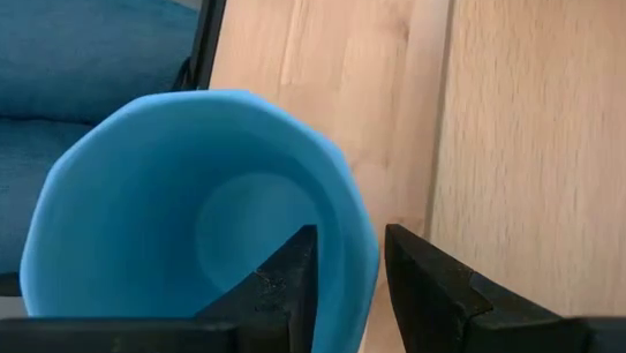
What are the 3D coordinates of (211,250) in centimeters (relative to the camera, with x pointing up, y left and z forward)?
(-3.3, 4.4, 16.4)

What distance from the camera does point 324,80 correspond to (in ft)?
0.911

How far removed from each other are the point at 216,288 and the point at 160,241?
37mm

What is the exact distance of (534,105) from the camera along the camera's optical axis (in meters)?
0.117

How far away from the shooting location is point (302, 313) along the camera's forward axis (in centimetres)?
7.0

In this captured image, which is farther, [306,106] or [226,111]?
[306,106]

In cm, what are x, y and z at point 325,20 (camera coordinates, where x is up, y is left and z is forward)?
(11.9, -1.0, 28.3)

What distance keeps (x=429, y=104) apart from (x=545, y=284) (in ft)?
0.585

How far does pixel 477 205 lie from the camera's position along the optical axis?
116 mm

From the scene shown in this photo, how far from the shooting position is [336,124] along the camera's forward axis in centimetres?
27.2

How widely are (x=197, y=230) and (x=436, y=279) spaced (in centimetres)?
11.7

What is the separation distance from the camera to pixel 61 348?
3.5 cm

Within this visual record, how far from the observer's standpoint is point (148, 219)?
131 millimetres

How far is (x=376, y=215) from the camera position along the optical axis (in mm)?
261

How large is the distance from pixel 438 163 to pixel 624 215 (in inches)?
2.21

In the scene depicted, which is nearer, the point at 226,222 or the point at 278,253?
the point at 278,253

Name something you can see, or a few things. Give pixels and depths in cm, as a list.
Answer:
- blue mug (185, 218): 15.5 cm
